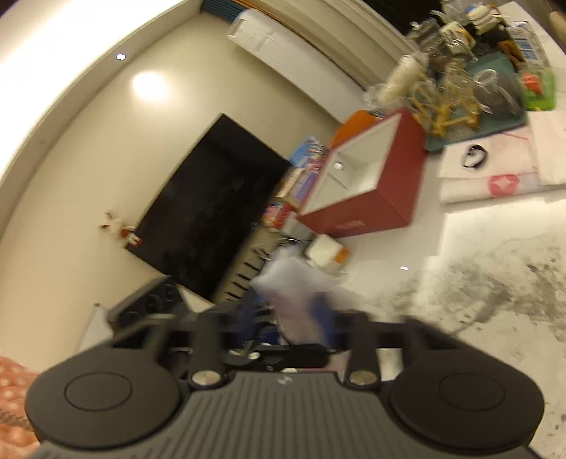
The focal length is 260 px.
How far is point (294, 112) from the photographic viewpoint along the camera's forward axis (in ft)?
6.910

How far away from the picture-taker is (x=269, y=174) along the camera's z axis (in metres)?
1.923

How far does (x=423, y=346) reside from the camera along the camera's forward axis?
67 millimetres

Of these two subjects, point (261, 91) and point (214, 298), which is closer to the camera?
point (214, 298)

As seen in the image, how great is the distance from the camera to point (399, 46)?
155.2 cm

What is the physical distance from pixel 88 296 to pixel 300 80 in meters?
2.306

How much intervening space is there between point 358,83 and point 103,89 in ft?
7.264

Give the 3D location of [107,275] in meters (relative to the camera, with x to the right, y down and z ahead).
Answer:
(-1.186, 0.208, 1.464)

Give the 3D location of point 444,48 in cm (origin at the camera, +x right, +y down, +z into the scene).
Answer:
(50.2, -62.2, 55.4)

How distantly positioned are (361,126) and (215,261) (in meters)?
1.213

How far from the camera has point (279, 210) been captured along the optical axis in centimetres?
183.1

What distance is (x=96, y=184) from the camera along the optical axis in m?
1.457

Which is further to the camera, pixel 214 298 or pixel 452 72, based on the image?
pixel 214 298

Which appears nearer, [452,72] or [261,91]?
[452,72]

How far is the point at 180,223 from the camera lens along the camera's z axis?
163.3 centimetres

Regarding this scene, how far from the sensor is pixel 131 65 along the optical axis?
1.559 m

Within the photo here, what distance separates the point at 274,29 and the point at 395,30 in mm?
966
